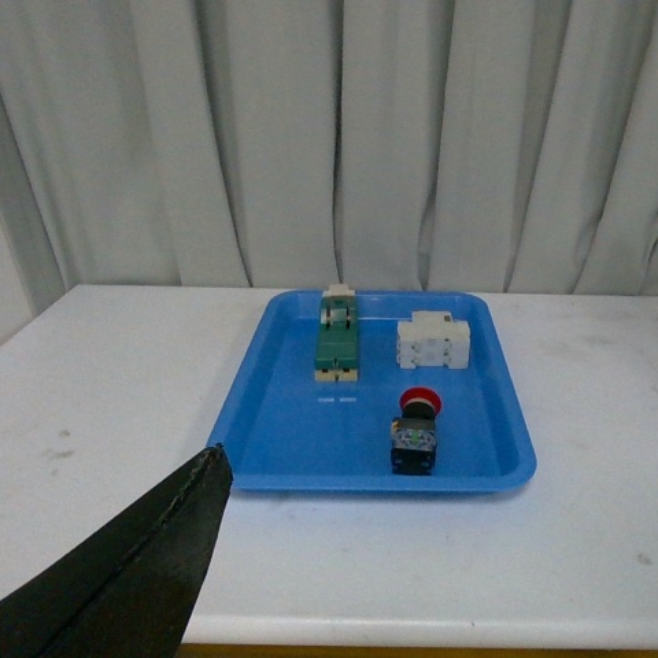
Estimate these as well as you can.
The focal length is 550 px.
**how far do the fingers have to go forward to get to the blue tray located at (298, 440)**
30 cm.

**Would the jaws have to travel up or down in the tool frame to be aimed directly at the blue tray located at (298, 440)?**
Down.

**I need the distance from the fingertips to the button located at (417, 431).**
36 cm.

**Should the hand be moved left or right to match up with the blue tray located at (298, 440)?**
Left.

